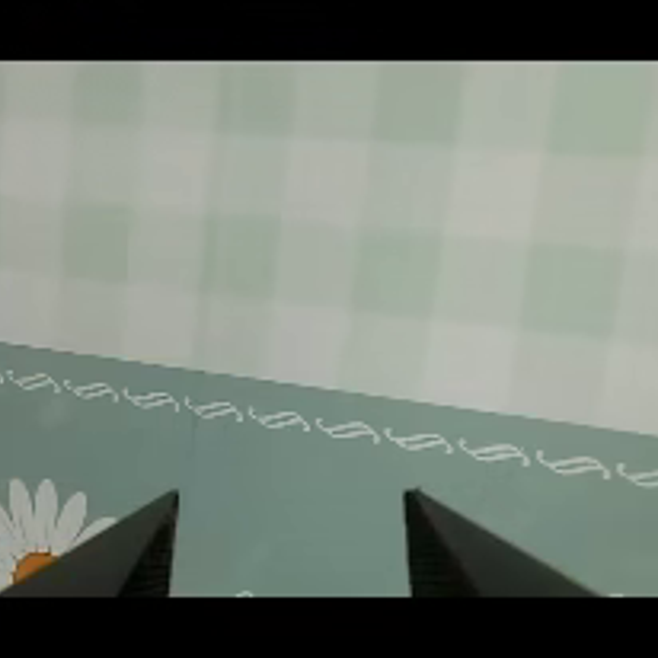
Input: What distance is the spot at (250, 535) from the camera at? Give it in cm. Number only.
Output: 37.7
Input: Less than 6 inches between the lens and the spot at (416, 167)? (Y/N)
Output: N
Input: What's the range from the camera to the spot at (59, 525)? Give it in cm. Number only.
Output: 40.0
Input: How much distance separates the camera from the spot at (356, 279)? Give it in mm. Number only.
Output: 363
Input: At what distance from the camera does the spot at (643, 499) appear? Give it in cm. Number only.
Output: 34.2
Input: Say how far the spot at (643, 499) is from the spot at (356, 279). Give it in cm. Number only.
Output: 16.8
